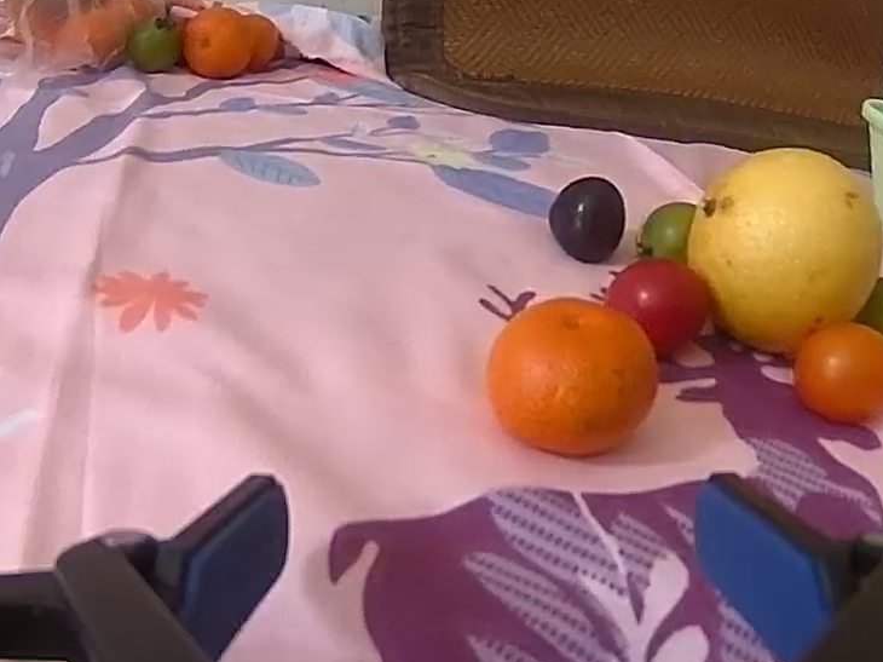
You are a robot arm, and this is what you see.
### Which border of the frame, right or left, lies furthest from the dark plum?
left

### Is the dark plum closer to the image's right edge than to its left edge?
yes

